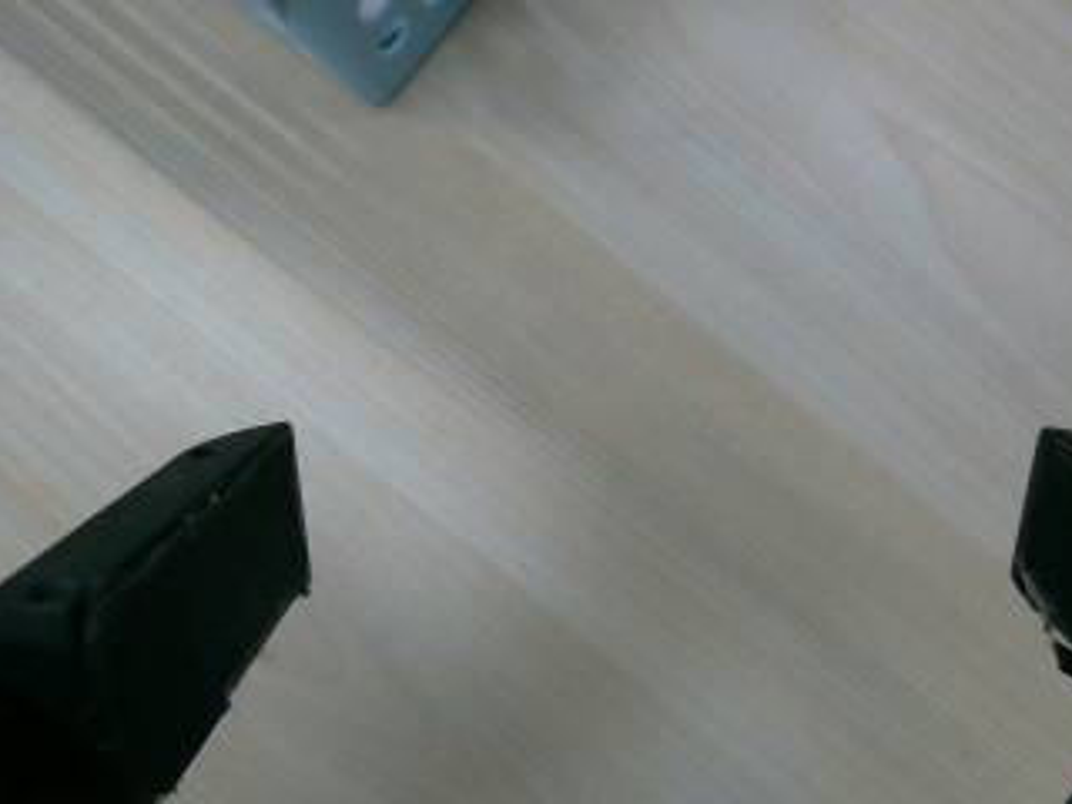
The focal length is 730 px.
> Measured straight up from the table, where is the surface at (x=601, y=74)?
0.0 cm
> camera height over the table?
18.5 cm
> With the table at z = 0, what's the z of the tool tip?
7.3 cm
